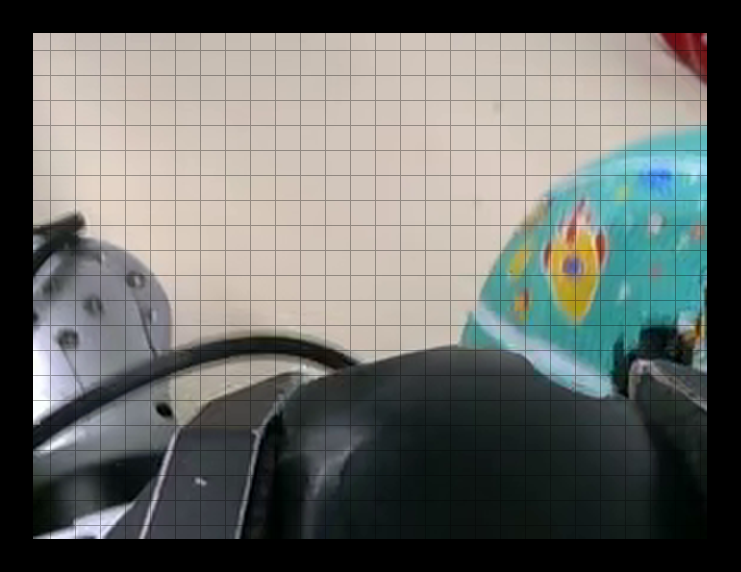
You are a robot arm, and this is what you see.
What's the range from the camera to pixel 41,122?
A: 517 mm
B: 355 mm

A

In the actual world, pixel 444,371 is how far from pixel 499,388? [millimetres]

5 mm

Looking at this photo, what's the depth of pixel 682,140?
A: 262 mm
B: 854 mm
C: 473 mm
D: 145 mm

A

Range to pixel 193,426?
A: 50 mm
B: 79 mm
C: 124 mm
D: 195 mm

B

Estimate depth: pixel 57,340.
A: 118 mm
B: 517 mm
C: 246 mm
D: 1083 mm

C

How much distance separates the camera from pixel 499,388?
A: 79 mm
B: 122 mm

A

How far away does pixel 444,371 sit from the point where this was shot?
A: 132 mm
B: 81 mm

B

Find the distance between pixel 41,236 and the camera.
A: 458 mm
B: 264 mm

B

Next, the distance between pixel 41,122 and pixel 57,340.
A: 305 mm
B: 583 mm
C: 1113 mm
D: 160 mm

A

